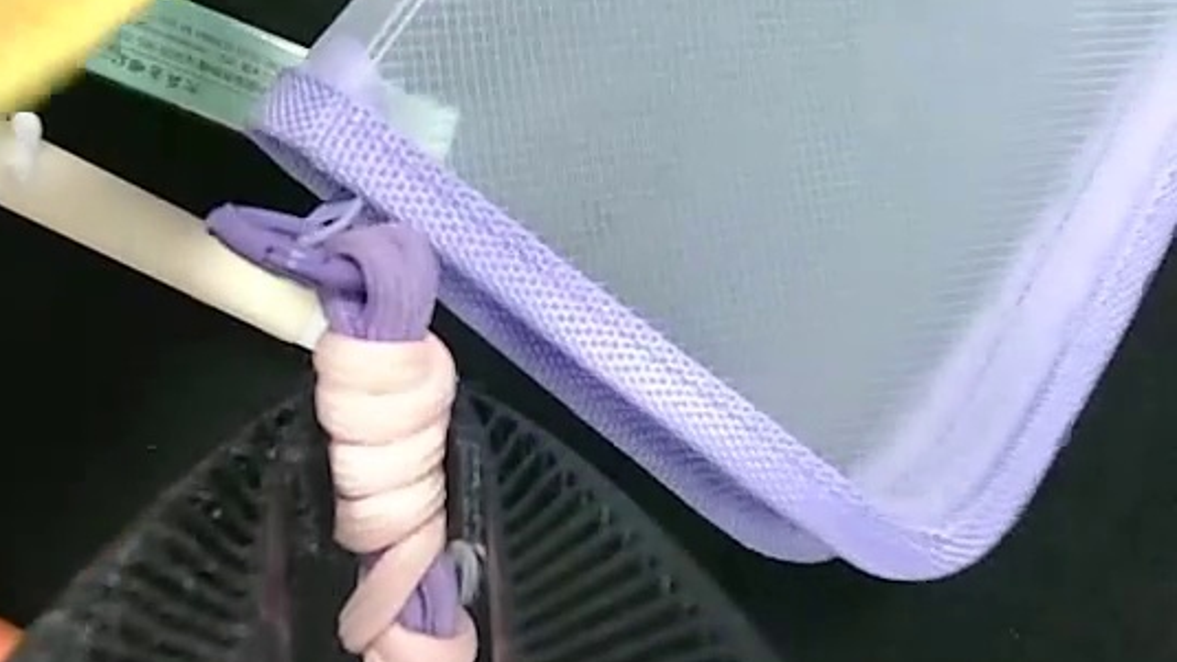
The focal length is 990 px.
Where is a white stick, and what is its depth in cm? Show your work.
Pixel: (56, 190)
Edges: (116, 260), (149, 193)
Span in pixels = sqrt((149 - 116)**2 + (260 - 193)**2) = 75 px
True span ~ 1.2 cm
Distance from the camera = focal length * true span / span in pixels = 990 * 1.2 / 75 = 15.8 cm
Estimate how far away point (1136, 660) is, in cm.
20.1
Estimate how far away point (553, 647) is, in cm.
9.1
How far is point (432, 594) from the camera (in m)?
0.12
